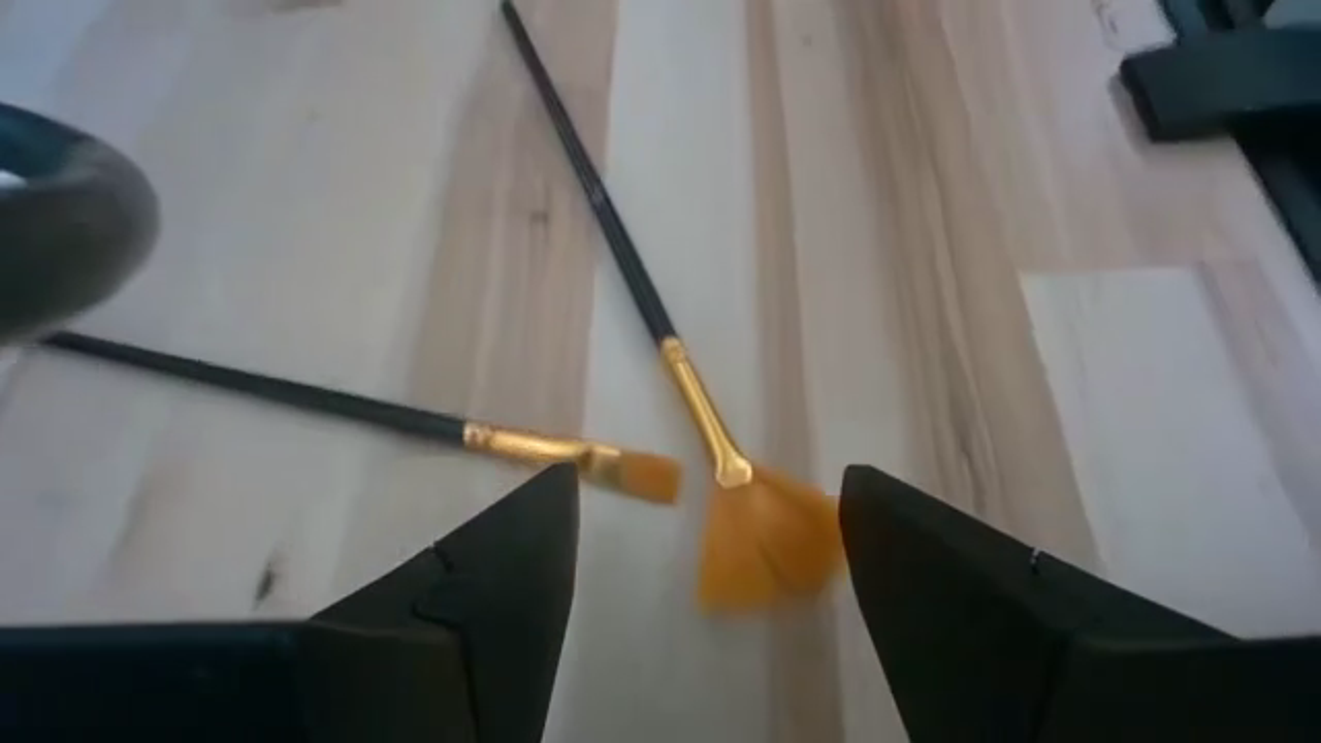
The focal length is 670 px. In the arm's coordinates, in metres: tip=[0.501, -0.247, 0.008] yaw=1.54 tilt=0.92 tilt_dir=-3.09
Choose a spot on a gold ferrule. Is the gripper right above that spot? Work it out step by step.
Gold ferrule: at (731, 463)
Where the gripper would land: (728, 516)
Offset right in the picture ≈ 0.001 m
Offset up in the picture ≈ 0.009 m
Picture right, in the arm's axes = (cos(yaw), sin(yaw)) = (cos(1.54), sin(1.54)) = (0.031, 1.000)
Picture up, in the arm's axes = (-sin(yaw), cos(yaw)) = (-1.000, 0.031)
Move = offset right * picture right + offset up * picture up = 0.001 * (0.031, 1.000) + 0.009 * (-1.000, 0.031) = (-0.009, 0.001) m
Target = tip + move = (0.501, -0.247) + (-0.009, 0.001) = (0.492, -0.246) m
Distance to move = sqrt((-0.009)^2 + 0.001^2) = 0.009 m
Lined up (within 0.02 m)? 0.009 < 0.02, so yes
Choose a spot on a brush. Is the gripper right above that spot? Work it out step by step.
Brush: at (634, 473)
Where the gripper would land: (728, 516)
Offset right in the picture ≈ -0.016 m
Offset up in the picture ≈ 0.009 m
Picture right, in the arm's axes = (cos(yaw), sin(yaw)) = (cos(1.54), sin(1.54)) = (0.031, 1.000)
Picture up, in the arm's axes = (-sin(yaw), cos(yaw)) = (-1.000, 0.031)
Move = offset right * picture right + offset up * picture up = -0.016 * (0.031, 1.000) + 0.009 * (-1.000, 0.031) = (-0.009, -0.016) m
Target = tip + move = (0.501, -0.247) + (-0.009, -0.016) = (0.492, -0.263) m
Distance to move = sqrt((-0.009)^2 + (-0.016)^2) = 0.018 m
Lined up (within 0.02 m)? 0.018 < 0.02, so yes
